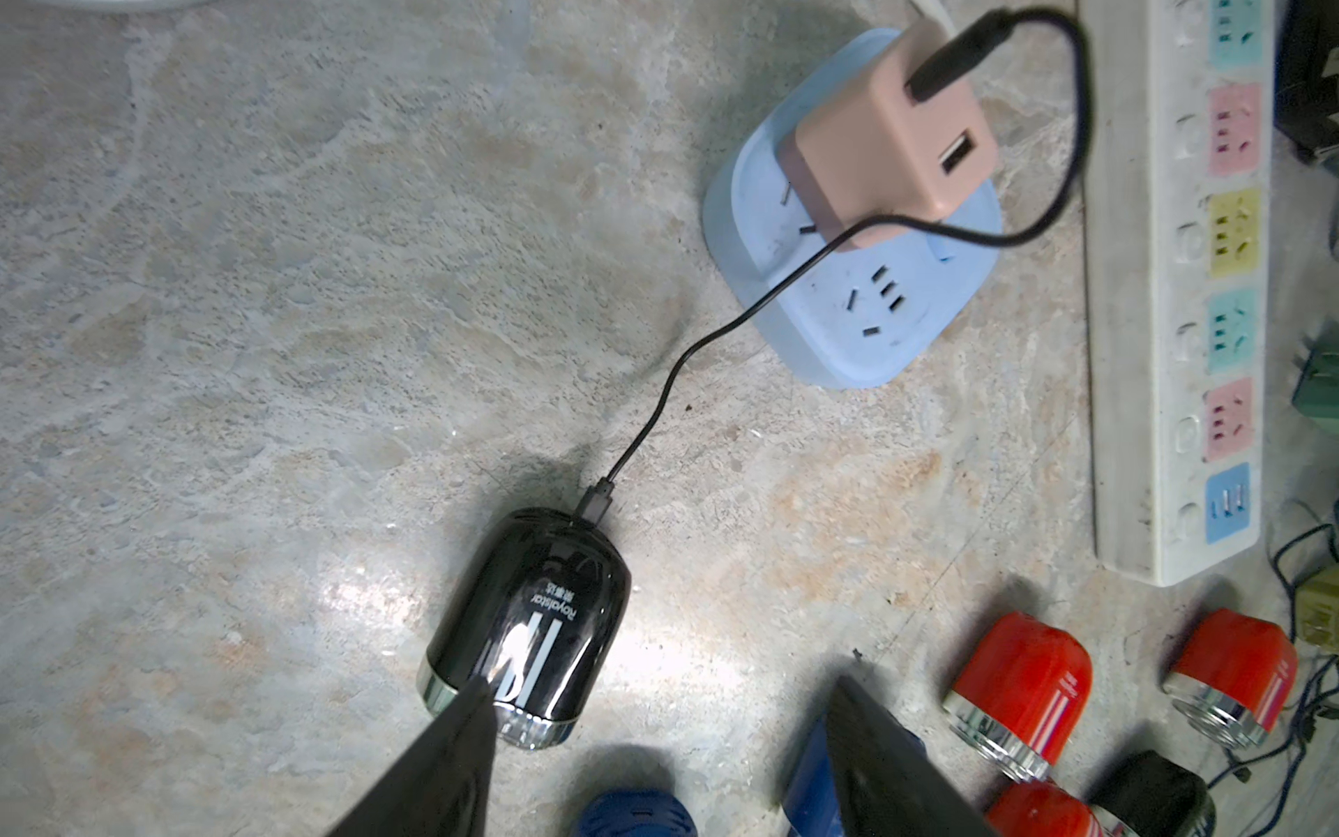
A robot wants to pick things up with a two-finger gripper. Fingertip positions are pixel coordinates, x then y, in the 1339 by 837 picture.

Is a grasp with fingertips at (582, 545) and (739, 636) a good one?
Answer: No

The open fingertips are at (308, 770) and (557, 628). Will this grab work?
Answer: No

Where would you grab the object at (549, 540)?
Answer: [[442, 536], [637, 619]]

